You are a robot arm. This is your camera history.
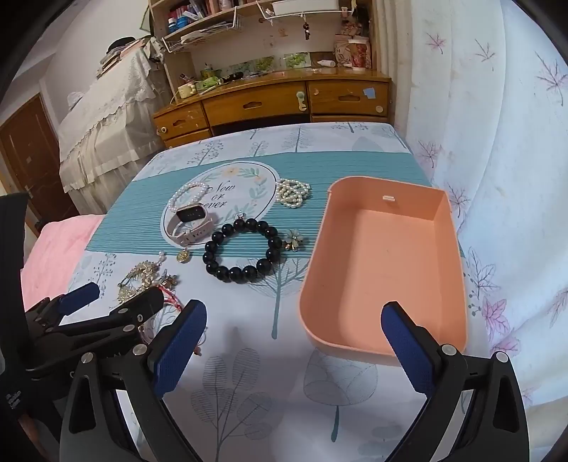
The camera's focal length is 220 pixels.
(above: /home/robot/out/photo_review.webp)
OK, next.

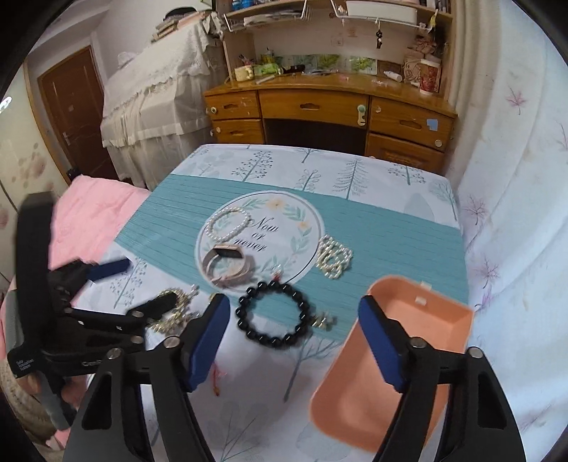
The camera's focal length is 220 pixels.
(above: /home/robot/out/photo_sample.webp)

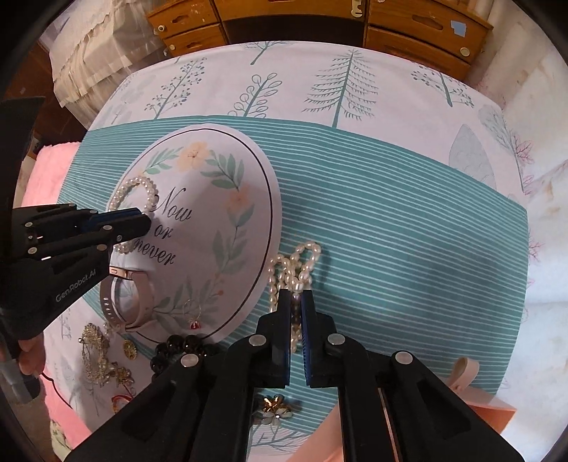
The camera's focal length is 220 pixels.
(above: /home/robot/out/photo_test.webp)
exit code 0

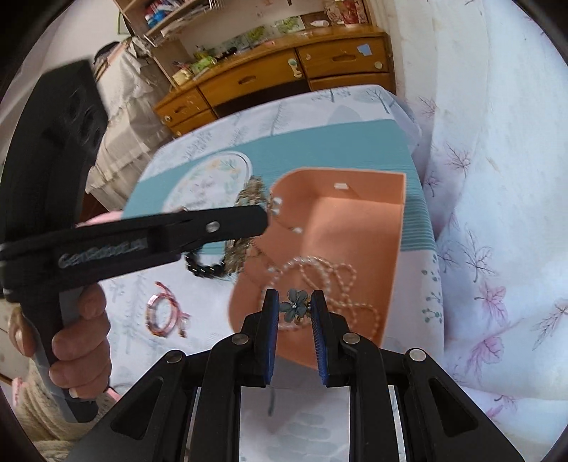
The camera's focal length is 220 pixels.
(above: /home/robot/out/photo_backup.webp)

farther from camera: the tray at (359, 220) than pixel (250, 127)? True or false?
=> False
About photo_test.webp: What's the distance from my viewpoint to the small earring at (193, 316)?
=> It's about 5.0 in away.
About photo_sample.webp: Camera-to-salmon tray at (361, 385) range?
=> Around 7.4 in.
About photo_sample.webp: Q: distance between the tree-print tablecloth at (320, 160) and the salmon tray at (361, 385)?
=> About 16.5 in, straight-line.
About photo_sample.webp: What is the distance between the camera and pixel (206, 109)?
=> The depth is 40.8 in.
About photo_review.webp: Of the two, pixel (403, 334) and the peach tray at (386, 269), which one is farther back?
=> The peach tray at (386, 269) is more distant.
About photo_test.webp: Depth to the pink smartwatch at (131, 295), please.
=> 5.3 in, roughly.
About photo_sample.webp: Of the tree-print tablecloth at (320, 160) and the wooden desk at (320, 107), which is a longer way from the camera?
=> Farther: the wooden desk
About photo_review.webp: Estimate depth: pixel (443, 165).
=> Its depth is about 15.3 in.
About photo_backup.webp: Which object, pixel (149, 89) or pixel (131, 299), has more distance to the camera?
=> Pixel (149, 89) is more distant.
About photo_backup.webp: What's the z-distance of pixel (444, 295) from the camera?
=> The camera is 14.7 in from pixel (444, 295).
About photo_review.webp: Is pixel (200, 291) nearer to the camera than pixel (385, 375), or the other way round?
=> Pixel (385, 375), I think.
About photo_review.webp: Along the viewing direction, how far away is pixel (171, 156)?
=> The camera is 19.3 in from pixel (171, 156).
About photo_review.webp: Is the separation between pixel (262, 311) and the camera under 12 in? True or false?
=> True
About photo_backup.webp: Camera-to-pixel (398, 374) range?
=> Estimated at 2.5 in.
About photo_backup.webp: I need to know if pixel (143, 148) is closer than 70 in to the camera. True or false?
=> True
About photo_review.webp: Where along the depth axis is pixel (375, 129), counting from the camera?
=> Pixel (375, 129) sits about 16.3 in away.
